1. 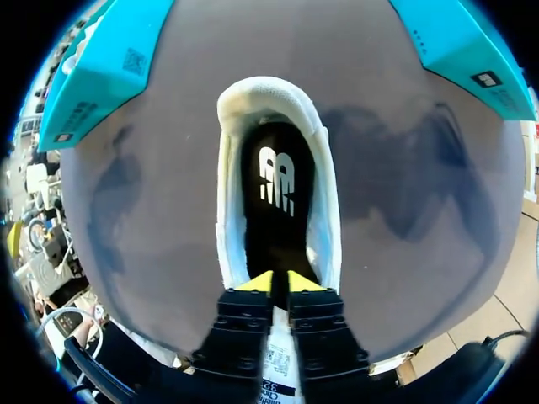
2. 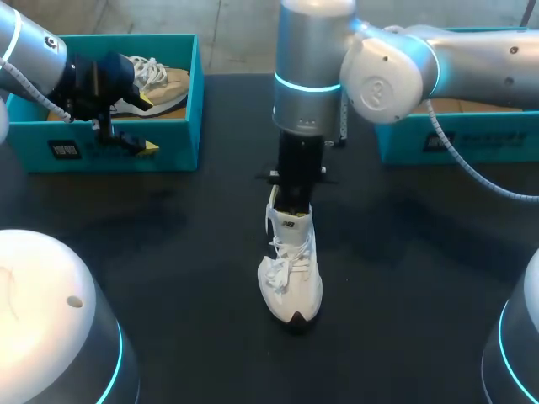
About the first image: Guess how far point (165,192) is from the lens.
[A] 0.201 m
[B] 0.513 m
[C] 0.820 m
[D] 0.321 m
A
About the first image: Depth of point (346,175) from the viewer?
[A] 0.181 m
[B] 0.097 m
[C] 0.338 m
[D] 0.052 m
A
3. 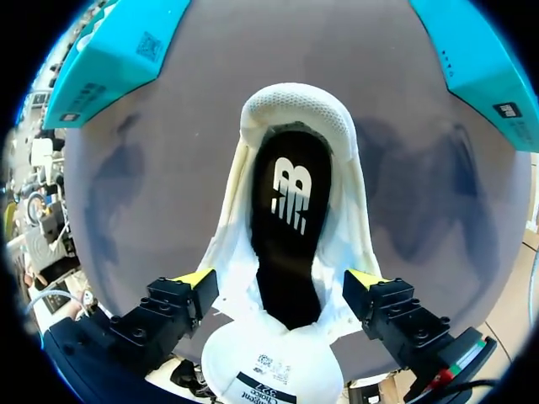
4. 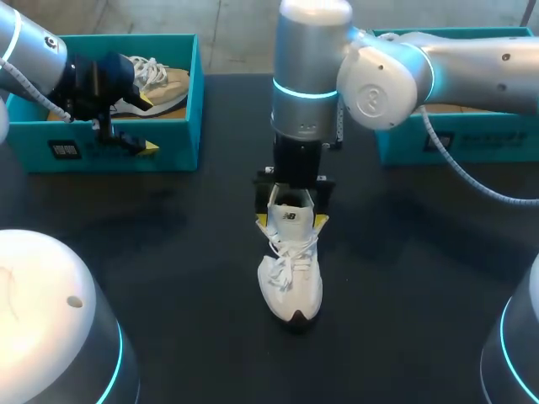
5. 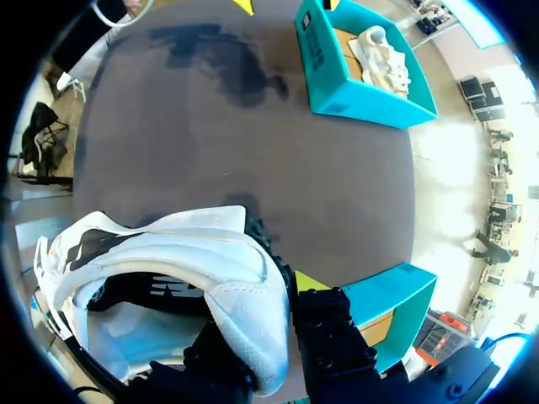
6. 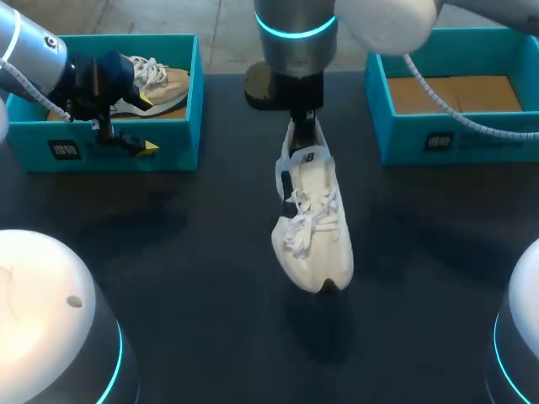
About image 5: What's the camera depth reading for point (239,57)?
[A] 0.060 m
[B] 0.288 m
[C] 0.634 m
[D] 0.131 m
B
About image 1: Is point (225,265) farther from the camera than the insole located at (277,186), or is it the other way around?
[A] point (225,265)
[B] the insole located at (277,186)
B
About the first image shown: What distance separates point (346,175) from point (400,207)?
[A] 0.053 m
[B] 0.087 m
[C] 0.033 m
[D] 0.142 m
B
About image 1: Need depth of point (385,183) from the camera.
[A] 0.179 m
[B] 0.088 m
A
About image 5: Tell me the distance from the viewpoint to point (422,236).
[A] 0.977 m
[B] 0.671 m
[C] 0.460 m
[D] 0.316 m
C
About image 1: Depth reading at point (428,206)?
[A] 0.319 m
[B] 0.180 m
B
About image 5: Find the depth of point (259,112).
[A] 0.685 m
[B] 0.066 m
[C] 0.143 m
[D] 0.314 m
D
